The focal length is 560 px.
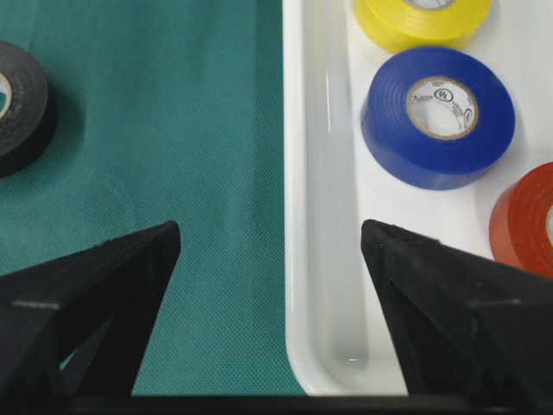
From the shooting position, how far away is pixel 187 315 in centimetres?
25.3

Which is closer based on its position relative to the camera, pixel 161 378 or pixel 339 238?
pixel 161 378

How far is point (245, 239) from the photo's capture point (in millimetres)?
268

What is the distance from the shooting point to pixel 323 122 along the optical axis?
292 mm

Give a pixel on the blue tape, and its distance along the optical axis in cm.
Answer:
[439,117], 29.9 cm

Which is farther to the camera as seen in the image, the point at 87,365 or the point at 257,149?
the point at 257,149

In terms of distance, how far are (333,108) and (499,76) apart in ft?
0.322

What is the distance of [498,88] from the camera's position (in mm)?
285

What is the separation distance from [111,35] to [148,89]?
0.131 ft

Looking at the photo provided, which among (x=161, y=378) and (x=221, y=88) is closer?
(x=161, y=378)

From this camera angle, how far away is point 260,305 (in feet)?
0.843

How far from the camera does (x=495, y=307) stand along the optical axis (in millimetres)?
86

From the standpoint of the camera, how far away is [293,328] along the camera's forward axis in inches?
8.35

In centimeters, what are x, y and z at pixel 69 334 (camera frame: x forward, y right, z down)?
(9.3, -3.4, 2.0)

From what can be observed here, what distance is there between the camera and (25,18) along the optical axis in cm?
30.4

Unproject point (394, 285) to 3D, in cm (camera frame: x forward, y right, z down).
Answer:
(13.1, 2.8, 1.6)

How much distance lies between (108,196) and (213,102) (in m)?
0.073

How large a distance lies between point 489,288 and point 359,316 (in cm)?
16.6
